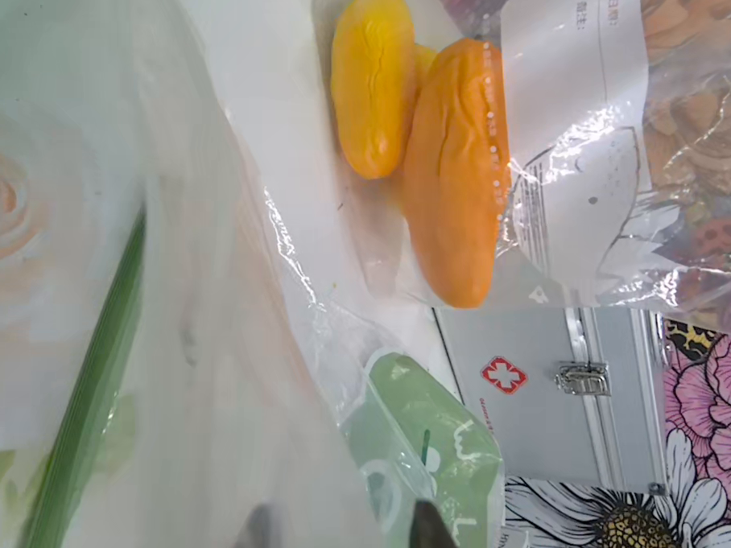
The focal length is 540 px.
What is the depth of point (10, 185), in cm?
19.3
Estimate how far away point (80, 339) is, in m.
0.21
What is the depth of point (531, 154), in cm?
31.1
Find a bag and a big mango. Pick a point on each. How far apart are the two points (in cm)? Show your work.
Bag: at (668, 133), depth ≈ 29.6 cm
Big mango: at (459, 147), depth ≈ 32.3 cm
Difference in the image plane ≈ 10.9 cm
Depth difference = 32.3 - 29.6 = 2.7 cm
Total distance = √(difference in the image plane² + depth difference²) = √(10.9² + 2.7²) = 11.2 cm
